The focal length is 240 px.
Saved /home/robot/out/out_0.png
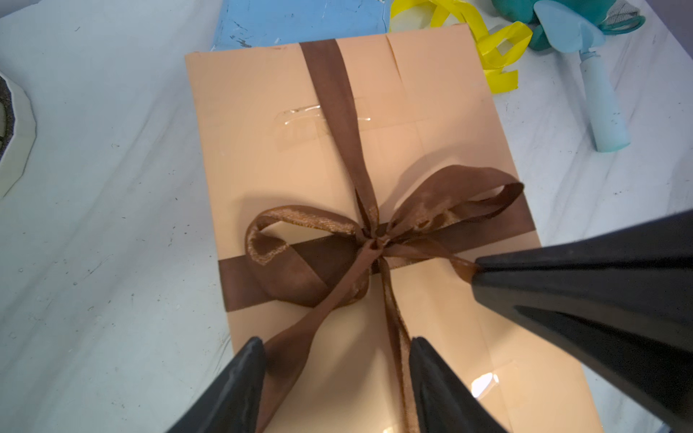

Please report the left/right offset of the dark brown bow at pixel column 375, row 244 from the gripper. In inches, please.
Something like 0.6 inches right.
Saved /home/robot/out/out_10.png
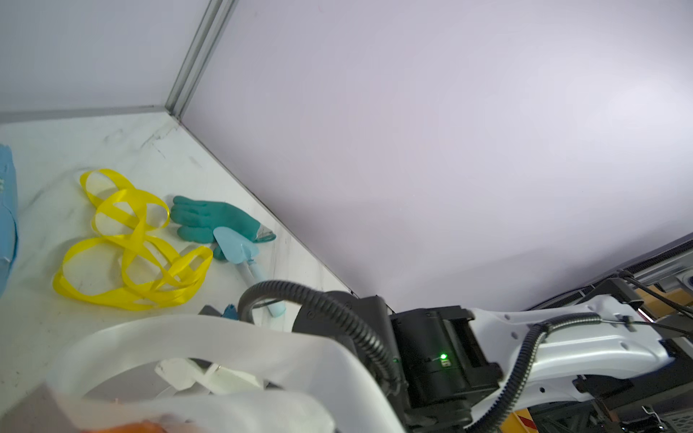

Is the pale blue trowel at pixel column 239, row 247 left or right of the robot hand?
For the pale blue trowel at pixel column 239, row 247, it's left.
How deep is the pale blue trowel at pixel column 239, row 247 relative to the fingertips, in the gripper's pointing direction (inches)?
The pale blue trowel at pixel column 239, row 247 is 12.7 inches ahead.
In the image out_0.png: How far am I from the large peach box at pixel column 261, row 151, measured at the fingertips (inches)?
Around 3.5 inches to the large peach box at pixel column 261, row 151.
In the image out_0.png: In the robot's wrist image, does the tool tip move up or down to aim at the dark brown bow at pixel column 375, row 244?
Up from the camera's view.
